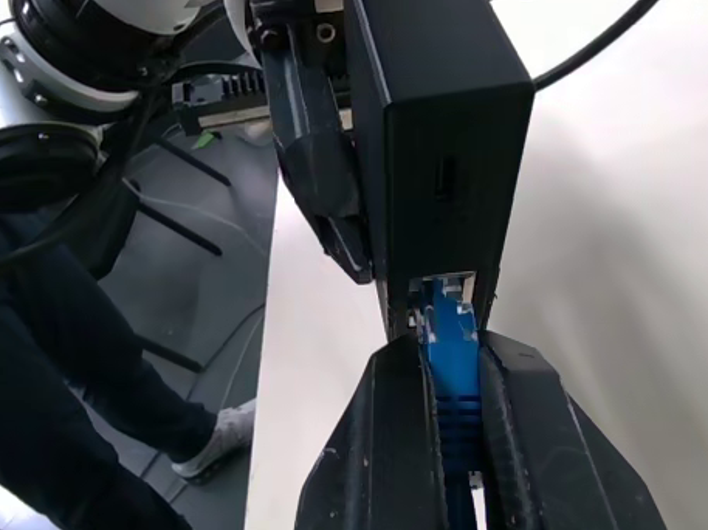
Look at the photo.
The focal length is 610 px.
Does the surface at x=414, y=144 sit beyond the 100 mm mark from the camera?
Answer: No.
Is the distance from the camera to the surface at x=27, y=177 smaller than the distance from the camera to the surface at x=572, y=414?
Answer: No.
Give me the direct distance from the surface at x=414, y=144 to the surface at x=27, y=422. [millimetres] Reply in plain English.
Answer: Looks like 949 mm.
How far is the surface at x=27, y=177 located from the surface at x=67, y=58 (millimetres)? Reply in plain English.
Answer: My estimate is 57 mm.
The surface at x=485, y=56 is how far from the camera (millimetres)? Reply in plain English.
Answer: Estimated at 74 mm.
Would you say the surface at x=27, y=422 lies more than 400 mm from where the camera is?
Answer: Yes.
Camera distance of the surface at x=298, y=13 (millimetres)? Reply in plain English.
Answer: The depth is 131 mm.
